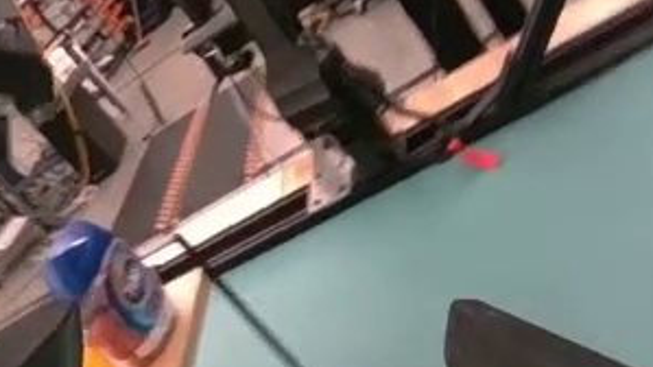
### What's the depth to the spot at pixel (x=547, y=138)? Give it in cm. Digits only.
65.8

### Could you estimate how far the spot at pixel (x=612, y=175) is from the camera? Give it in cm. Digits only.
57.6

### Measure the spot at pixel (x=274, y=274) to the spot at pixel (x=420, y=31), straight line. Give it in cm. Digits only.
54.1

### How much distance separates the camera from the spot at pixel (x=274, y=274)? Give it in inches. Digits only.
29.2

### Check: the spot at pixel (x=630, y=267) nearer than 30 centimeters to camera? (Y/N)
N

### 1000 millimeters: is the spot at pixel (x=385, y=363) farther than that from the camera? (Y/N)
N

